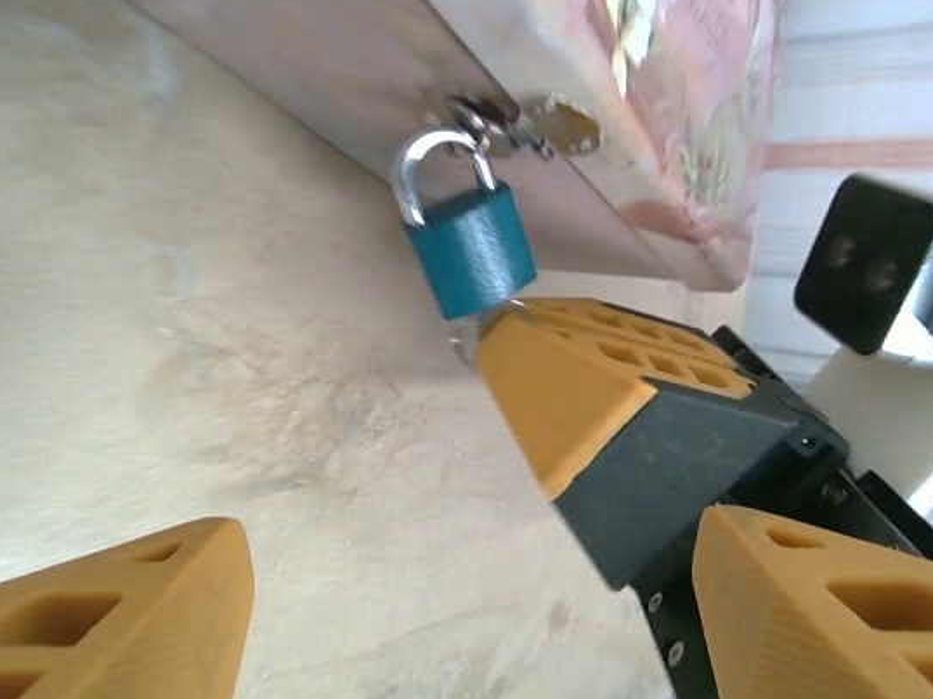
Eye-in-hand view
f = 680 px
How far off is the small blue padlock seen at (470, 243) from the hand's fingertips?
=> 6.8 centimeters
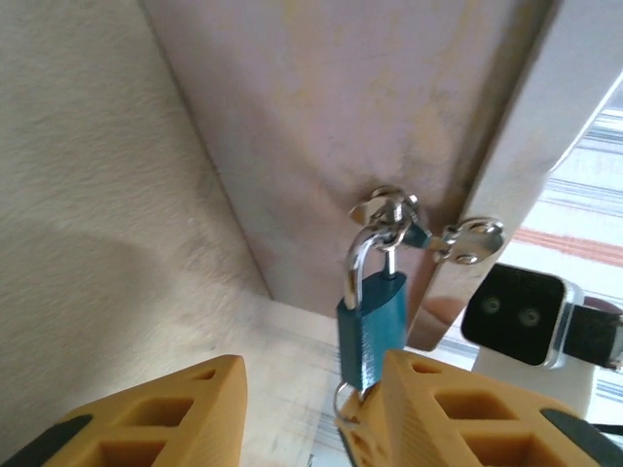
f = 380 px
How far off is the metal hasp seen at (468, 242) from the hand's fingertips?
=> 5.1 centimeters
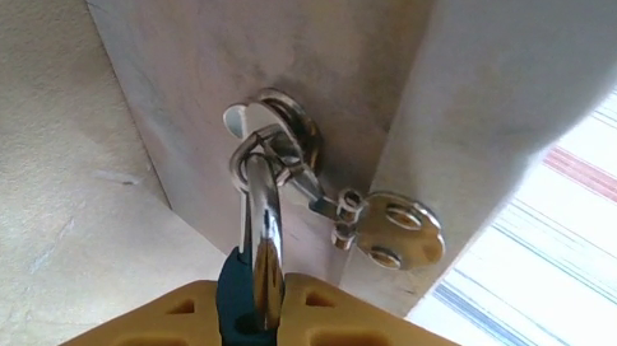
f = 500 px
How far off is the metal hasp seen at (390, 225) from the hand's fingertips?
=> 3.5 centimeters
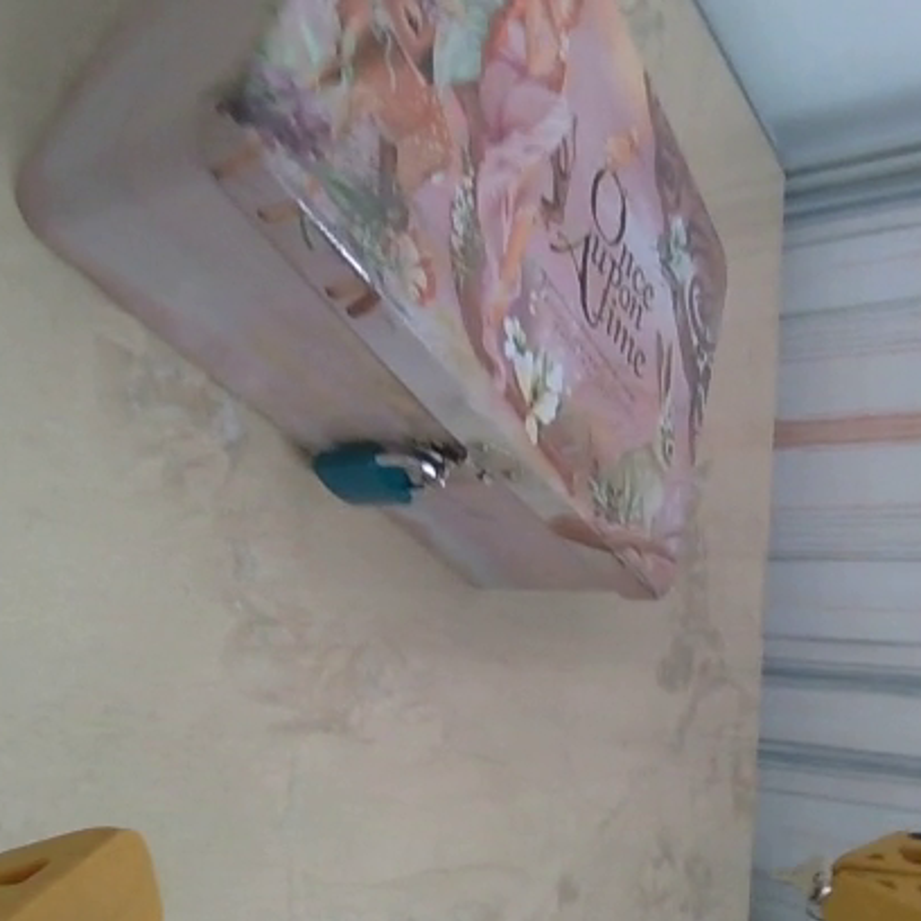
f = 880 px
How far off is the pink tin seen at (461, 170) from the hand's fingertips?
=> 19.4 centimeters
